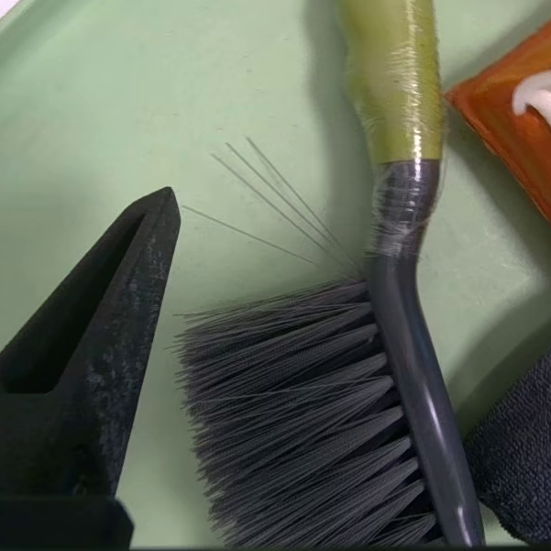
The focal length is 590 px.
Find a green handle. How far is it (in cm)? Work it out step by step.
Position in the image: (386, 0)
Edge pixels: (344, 33), (434, 23)
Apparent size = √((434 - 344)² + (33 - 23)²) = 91 px
True size ≈ 2.7 cm
Depth = focal length · true size / apparent size = 590 · 2.7 / 91 = 17.5 cm
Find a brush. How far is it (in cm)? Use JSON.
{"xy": [316, 399], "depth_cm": 16.4}
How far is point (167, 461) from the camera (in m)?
0.201
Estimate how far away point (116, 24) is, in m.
0.190
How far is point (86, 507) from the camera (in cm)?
6.1
